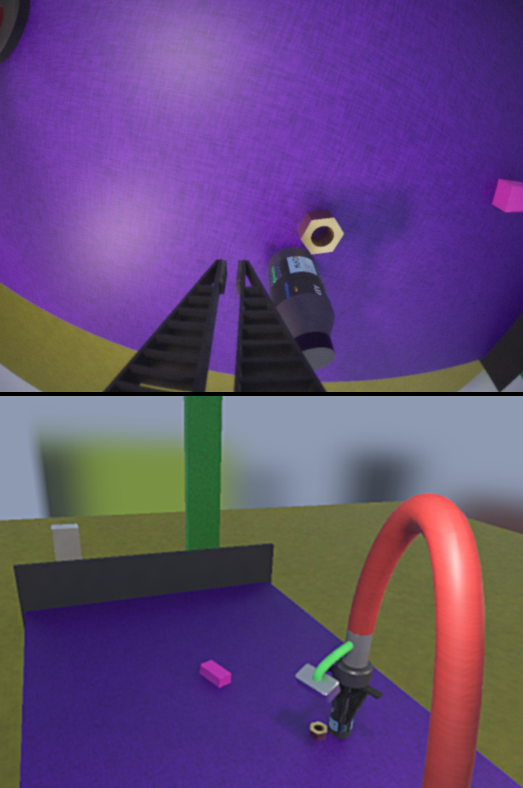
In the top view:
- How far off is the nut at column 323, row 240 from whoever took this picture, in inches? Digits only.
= 8.2
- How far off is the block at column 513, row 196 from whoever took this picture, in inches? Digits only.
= 7.3
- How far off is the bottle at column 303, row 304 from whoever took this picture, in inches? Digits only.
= 5.9
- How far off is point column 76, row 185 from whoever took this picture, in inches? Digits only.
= 7.3
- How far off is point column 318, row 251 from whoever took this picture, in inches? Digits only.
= 7.9
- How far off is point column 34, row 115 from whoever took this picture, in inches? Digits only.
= 6.2
